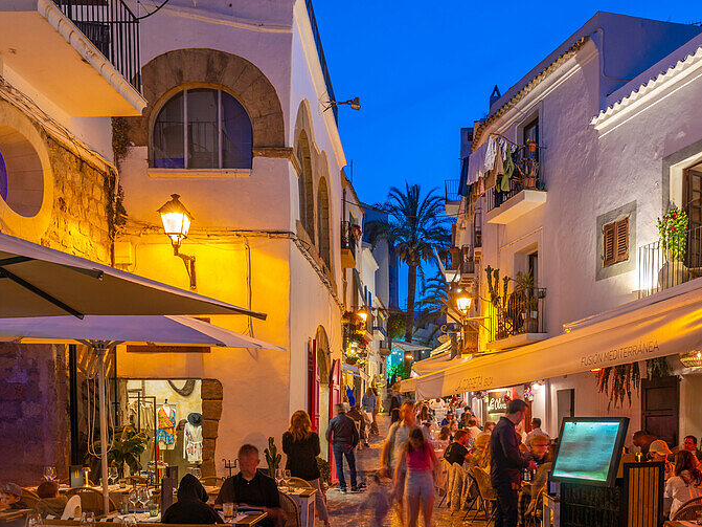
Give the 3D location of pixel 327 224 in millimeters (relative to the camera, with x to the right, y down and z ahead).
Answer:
(-584, -1029, 21111)

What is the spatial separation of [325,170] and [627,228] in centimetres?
890

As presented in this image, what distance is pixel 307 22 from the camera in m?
15.1

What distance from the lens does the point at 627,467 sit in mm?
5846

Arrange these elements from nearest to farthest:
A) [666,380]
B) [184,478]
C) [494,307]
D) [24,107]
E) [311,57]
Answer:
[184,478] < [24,107] < [666,380] < [311,57] < [494,307]

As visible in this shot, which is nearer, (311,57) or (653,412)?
(653,412)

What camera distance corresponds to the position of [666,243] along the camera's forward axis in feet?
39.3

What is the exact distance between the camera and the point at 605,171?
14.5m

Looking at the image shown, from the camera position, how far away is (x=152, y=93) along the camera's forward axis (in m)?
13.3

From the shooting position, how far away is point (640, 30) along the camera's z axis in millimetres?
15225

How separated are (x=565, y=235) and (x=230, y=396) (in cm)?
778

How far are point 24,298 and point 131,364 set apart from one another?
674 cm

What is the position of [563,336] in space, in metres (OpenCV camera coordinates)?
(2.74, 0.94, 9.84)

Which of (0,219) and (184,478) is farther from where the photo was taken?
(0,219)

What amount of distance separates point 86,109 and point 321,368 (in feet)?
28.6

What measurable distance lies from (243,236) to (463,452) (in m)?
5.42

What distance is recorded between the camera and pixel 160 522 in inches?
272

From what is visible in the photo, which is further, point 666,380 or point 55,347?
point 666,380

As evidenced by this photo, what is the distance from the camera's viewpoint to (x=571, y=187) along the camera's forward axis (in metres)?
16.0

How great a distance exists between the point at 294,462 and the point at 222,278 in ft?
11.5

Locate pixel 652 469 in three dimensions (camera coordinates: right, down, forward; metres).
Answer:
(2.40, 1.64, 5.98)

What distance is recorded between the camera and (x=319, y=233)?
18.5 m

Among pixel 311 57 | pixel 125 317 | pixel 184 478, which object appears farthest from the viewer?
pixel 311 57
